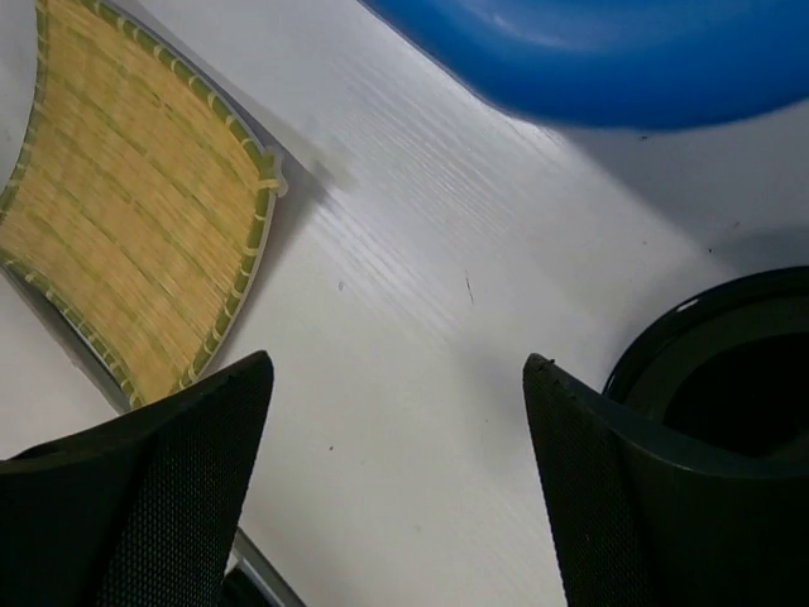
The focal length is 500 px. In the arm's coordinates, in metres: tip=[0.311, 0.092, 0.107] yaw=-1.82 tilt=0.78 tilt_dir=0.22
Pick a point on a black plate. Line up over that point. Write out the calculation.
Black plate: pixel (721, 367)
Spot straight below the gripper: (486, 305)
Offset right in the picture ≈ 0.096 m
Offset up in the picture ≈ -0.012 m
Picture right, in the arm's axes = (cos(yaw), sin(yaw)) = (cos(-1.82), sin(-1.82)) = (-0.247, -0.969)
Picture up, in the arm's axes = (-sin(yaw), cos(yaw)) = (0.969, -0.247)
Move = offset right · picture right + offset up · picture up = 0.096 · (-0.247, -0.969) + (-0.012) · (0.969, -0.247) = (-0.035, -0.090) m
Target = tip + move = (0.311, 0.092) + (-0.035, -0.090) = (0.276, 0.002) m
Length of the move = √((-0.035)² + (-0.090)²) = 0.097 m
Lined up to begin with (within 0.02 m)? 0.097 ≥ 0.02, so no
